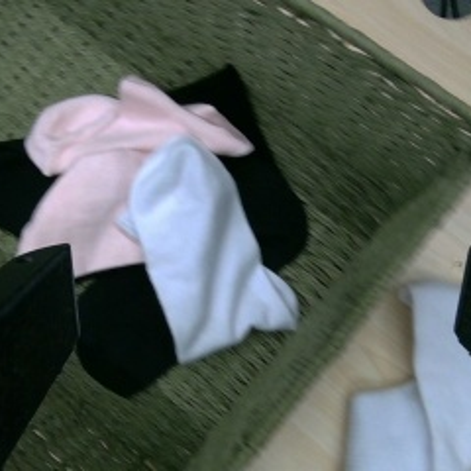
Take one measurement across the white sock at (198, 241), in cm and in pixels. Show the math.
Physical size ≈ 13.1 cm
Edge pixels: (159, 149), (241, 338)
Size in the image = √((241 − 159)² + (338 − 149)²) = 206 px
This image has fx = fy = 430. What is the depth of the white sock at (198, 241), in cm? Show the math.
Depth = focal length × physical size / size in the image = 430 × 13.1 / 206 = 27.3 cm
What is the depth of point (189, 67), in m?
0.320
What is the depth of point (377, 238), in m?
0.263
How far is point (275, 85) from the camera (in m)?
0.280
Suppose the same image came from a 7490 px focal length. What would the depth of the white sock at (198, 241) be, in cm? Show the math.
Depth = focal length × physical size / size in the image = 7490 × 13.1 / 206 = 476.3 cm
